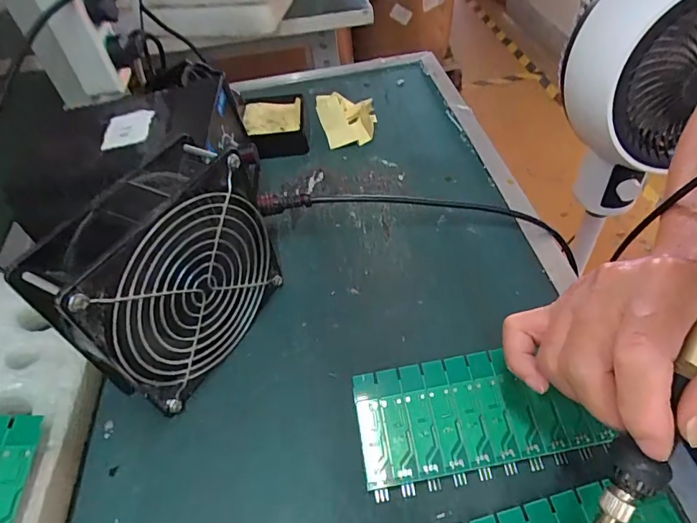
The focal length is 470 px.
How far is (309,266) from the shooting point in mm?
362

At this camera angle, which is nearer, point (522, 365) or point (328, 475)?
point (522, 365)

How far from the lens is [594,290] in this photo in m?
0.206

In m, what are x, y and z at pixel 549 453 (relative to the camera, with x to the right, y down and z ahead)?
(0.108, 0.104, 0.246)

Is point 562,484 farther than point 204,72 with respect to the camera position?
No

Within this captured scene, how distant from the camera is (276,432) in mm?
279

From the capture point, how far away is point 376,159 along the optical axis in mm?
438

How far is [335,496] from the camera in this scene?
0.251m

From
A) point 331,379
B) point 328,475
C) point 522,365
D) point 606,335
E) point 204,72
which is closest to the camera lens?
point 606,335

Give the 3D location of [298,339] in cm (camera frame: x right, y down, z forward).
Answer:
(-3.3, 5.2, 32.0)

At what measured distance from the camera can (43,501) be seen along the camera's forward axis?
0.237 metres

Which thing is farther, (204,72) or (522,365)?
(204,72)

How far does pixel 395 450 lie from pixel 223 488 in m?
0.096

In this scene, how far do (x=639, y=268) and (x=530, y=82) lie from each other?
2032 millimetres

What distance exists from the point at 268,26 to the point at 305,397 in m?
0.544

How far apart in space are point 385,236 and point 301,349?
0.372 feet

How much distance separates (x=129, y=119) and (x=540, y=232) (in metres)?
0.315

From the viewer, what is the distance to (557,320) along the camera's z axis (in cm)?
21.7

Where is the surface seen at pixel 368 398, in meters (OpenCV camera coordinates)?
(0.012, 0.079, 0.273)

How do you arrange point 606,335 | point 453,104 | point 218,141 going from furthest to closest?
1. point 453,104
2. point 218,141
3. point 606,335

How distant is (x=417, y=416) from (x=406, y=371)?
27mm

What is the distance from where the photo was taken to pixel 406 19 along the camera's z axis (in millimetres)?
1659

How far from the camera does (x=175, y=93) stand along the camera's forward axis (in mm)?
383
